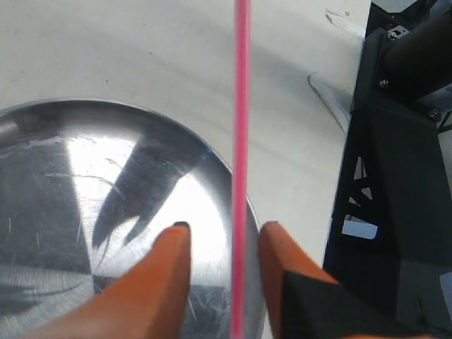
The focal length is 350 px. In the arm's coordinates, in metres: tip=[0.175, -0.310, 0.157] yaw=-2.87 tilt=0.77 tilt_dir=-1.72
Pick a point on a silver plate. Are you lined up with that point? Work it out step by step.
Silver plate: at (99, 174)
Going straight down, the gripper lands at: (148, 261)
Offset right in the image ≈ -0.041 m
Offset up in the image ≈ 0.062 m
Image right, in the arm's axes = (cos(yaw), sin(yaw)) = (cos(-2.87), sin(-2.87)) = (-0.963, -0.268)
Image up, in the arm's axes = (-sin(yaw), cos(yaw)) = (0.268, -0.963)
Move = offset right * image right + offset up * image up = -0.041 * (-0.963, -0.268) + 0.062 * (0.268, -0.963) = (0.056, -0.049) m
New position = tip + move = (0.175, -0.310) + (0.056, -0.049) = (0.231, -0.359) m
Distance to move = sqrt(0.056^2 + (-0.049)^2) = 0.074 m
Lined up (within 0.02 m)? 0.074 >= 0.02, so no
